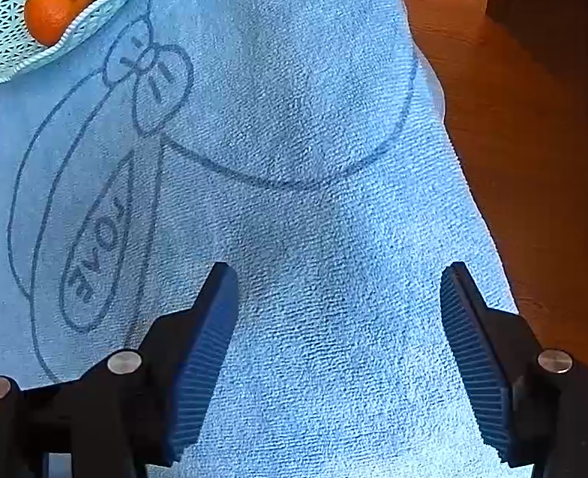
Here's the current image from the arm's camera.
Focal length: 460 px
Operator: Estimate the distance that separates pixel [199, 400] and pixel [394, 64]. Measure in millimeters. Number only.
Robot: 132
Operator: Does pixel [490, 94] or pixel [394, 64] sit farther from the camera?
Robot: pixel [490, 94]
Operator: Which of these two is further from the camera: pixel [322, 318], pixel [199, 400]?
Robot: pixel [322, 318]
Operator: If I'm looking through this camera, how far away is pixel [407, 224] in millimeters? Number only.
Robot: 157
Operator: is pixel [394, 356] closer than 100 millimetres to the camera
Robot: nope
